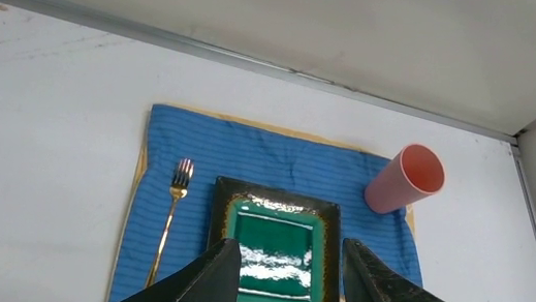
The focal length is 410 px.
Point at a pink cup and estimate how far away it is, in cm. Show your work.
Location: (401, 190)
Opposite edges: (376, 211), (436, 155)
Span in the image = √((436 − 376)² + (211 − 155)²) = 82 px
Real span ≈ 13.5 cm
Depth = focal length × real span / span in the image = 410 × 13.5 / 82 = 67.5 cm
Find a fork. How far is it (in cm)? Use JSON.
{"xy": [183, 174], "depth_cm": 59.0}
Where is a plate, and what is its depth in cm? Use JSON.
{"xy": [286, 232], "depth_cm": 62.0}
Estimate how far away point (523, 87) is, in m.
0.857
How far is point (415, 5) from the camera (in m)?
0.665
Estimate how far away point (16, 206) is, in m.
0.493
